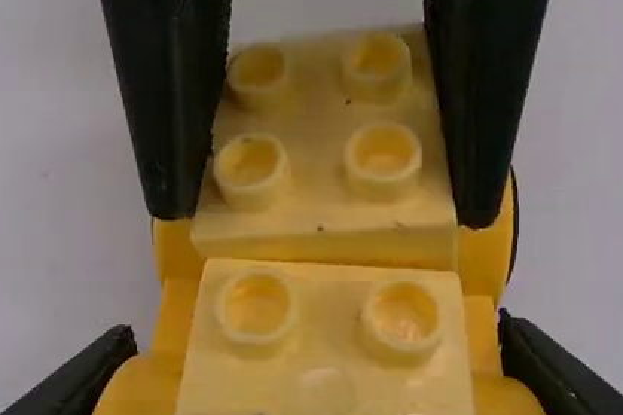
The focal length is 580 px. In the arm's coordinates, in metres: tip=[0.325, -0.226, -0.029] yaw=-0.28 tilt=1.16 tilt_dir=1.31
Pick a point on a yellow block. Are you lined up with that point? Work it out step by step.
Yellow block: at (327, 383)
Where the gripper would land, going straight down: (319, 354)
Error right in the image ≈ 0.002 m
Error up in the image ≈ -0.015 m
Image right, in the arm's axes = (cos(yaw), sin(yaw)) = (cos(-0.28), sin(-0.28)) = (0.961, -0.276)
Image up, in the arm's axes = (-sin(yaw), cos(yaw)) = (0.276, 0.961)
Move = error right * image right + error up * image up = 0.002 * (0.961, -0.276) + (-0.015) * (0.276, 0.961) = (-0.002, -0.015) m
Goal = tip + move = (0.325, -0.226) + (-0.002, -0.015) = (0.323, -0.241) m
Length of the move = sqrt((-0.002)^2 + (-0.015)^2) = 0.015 m
Lined up (within 0.02 m)? 0.015 < 0.02, so yes
